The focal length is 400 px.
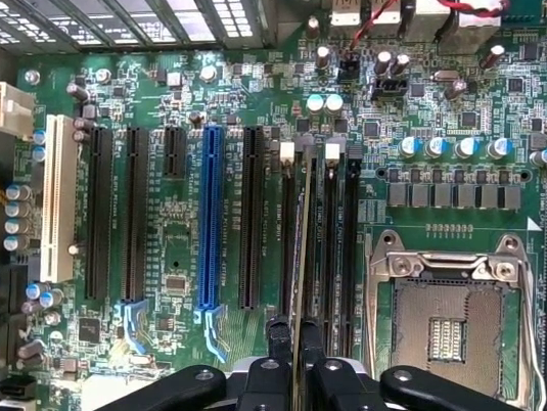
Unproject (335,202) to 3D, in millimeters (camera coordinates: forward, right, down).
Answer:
(196, 30, -1)

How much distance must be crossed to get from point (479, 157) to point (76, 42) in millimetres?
211

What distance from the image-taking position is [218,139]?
0.649 ft

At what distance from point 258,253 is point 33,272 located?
12.3 centimetres

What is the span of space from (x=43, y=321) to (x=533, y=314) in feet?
0.813

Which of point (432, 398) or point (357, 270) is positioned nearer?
point (432, 398)

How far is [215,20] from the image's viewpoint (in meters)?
0.181

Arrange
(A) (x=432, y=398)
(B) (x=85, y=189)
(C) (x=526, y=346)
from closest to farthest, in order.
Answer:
(A) (x=432, y=398) < (C) (x=526, y=346) < (B) (x=85, y=189)

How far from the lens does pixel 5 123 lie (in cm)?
19.6

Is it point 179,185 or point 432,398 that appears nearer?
point 432,398

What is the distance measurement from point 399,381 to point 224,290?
11.8cm

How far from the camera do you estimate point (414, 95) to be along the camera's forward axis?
0.655ft

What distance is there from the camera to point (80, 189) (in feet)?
0.697

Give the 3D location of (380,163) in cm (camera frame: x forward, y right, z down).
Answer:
(19.9, 5.2, -2.1)

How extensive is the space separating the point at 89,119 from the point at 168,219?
6.9cm

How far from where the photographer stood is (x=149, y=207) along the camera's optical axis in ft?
0.687

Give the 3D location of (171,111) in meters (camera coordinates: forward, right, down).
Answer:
(0.211, -0.054, -0.049)

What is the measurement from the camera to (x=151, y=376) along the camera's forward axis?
0.202 m

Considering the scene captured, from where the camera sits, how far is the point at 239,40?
0.202m

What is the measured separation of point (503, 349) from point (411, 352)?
0.139ft

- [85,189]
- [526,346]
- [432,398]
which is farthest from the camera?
[85,189]

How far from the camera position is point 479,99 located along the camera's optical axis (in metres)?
0.197

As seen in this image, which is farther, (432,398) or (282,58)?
(282,58)
